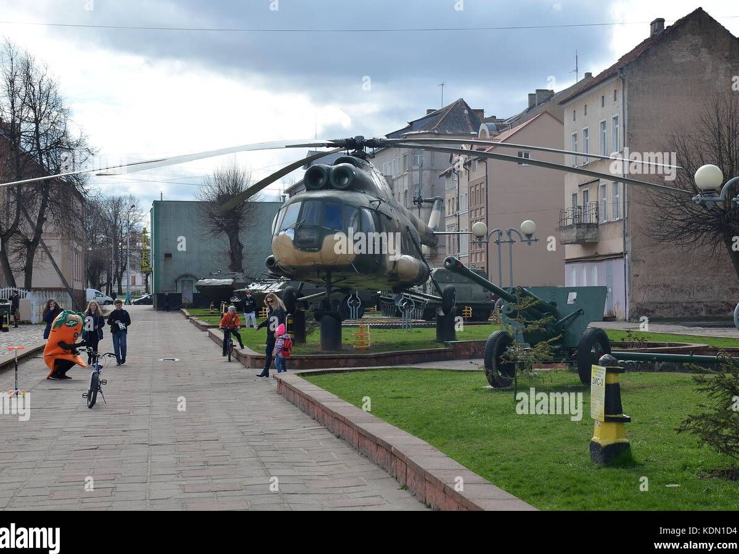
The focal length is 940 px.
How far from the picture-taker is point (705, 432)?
7.14 metres

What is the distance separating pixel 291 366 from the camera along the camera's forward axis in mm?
19973

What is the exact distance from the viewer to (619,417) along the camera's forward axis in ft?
25.2

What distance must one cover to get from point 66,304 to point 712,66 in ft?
136

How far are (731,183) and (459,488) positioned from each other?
13336 mm

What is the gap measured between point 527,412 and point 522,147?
5916 millimetres

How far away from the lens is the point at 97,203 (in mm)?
70932

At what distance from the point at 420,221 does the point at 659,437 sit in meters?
19.1

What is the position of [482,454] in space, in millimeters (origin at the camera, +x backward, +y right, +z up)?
(-8227, 983, -1547)

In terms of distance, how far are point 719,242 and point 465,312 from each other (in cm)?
1164

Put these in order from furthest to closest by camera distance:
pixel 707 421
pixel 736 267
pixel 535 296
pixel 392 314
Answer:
1. pixel 392 314
2. pixel 736 267
3. pixel 535 296
4. pixel 707 421

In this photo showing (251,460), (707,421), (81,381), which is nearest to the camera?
(707,421)

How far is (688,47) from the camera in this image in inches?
1700

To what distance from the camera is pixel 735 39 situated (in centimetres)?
4337

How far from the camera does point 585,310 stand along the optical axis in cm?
1435

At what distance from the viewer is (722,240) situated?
38.7 metres

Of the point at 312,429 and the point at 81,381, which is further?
the point at 81,381

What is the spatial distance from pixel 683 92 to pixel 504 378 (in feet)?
111

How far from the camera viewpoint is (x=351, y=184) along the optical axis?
838 inches

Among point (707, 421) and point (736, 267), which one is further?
point (736, 267)

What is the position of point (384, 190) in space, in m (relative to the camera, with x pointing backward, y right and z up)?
(-23.23, 0.36, 2.14)

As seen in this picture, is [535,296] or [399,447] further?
[535,296]

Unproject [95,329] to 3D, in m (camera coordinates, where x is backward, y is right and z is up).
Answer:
(-21.58, -6.27, -1.20)
